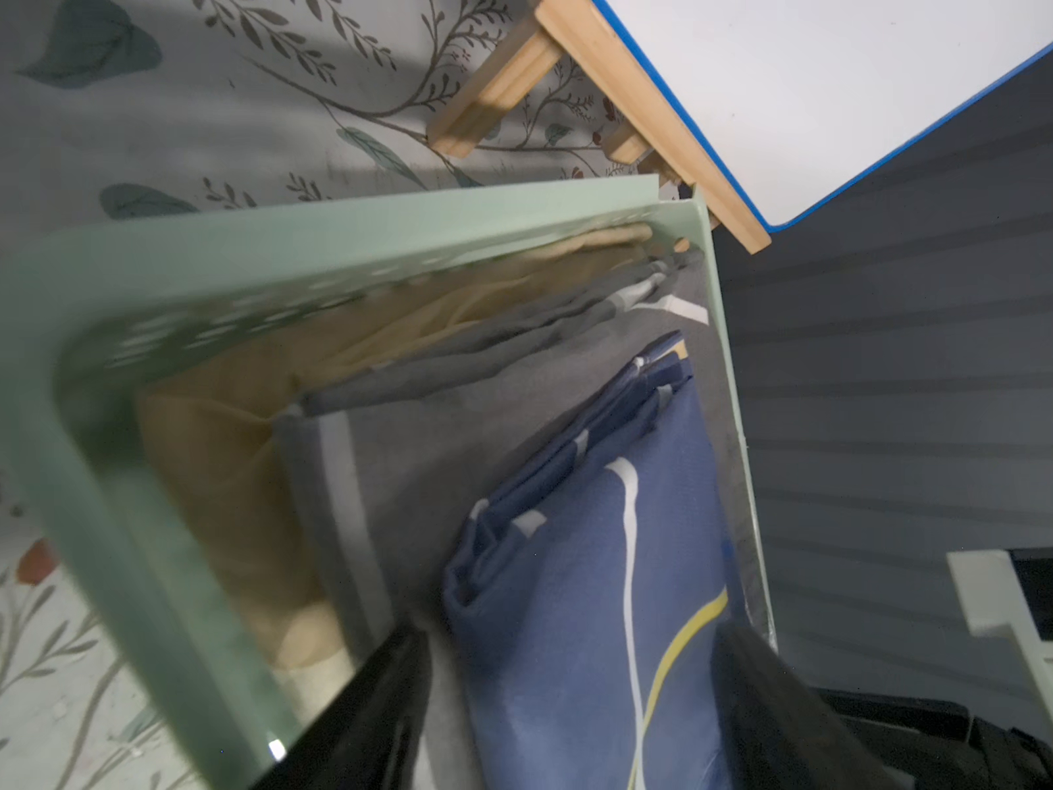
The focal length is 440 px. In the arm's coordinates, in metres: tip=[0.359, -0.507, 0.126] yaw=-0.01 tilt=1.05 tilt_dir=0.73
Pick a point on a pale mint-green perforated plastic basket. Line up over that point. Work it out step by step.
Pale mint-green perforated plastic basket: pixel (116, 303)
Where the gripper would land: (337, 574)
Error right in the picture: about -0.073 m
Error up in the picture: about 0.055 m
Picture right, in the arm's axes = (cos(yaw), sin(yaw)) = (cos(-0.01), sin(-0.01)) = (1.000, -0.010)
Picture up, in the arm's axes = (-sin(yaw), cos(yaw)) = (0.010, 1.000)
Move = error right * picture right + error up * picture up = -0.073 * (1.000, -0.010) + 0.055 * (0.010, 1.000) = (-0.072, 0.056) m
Goal = tip + move = (0.359, -0.507) + (-0.072, 0.056) = (0.287, -0.451) m
Distance to move = sqrt((-0.072)^2 + 0.056^2) = 0.091 m
Lined up to begin with (within 0.02 m)? 0.091 >= 0.02, so no
